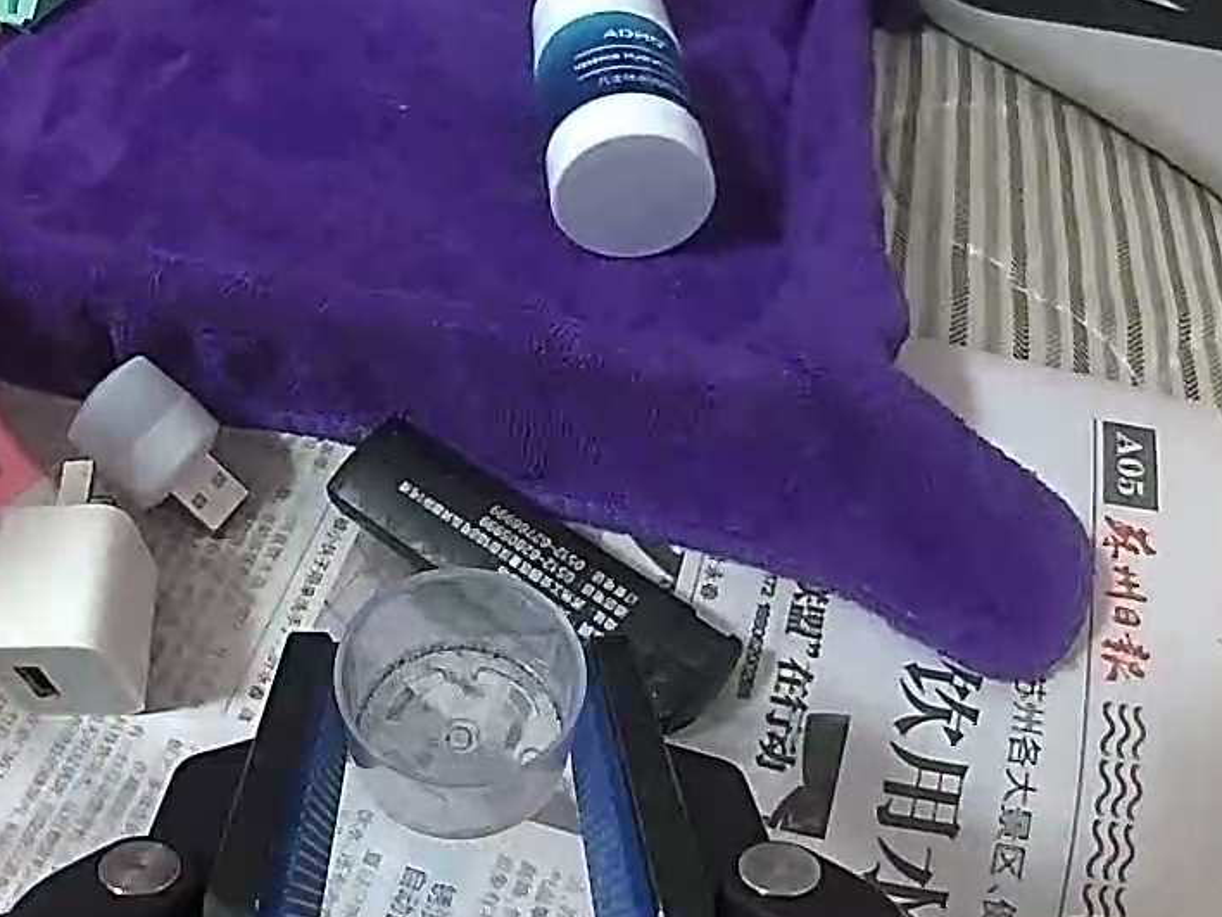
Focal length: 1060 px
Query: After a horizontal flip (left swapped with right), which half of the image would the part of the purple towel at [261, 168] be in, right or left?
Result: right
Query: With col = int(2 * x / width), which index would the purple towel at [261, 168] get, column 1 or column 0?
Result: column 0
